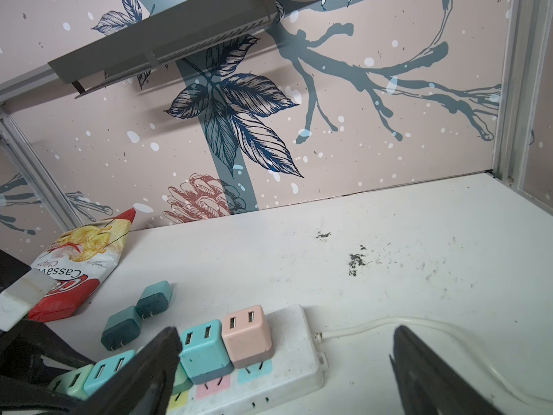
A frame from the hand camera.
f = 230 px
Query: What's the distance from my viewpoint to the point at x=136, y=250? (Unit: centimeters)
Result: ~60.9 cm
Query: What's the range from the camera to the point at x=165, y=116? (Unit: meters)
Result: ~0.601 m
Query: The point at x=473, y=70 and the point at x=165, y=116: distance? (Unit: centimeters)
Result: ~68.2 cm
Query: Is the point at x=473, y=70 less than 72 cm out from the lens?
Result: yep
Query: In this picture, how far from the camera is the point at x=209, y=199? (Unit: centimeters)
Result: ~67.7 cm
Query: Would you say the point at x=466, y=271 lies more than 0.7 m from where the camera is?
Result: nope
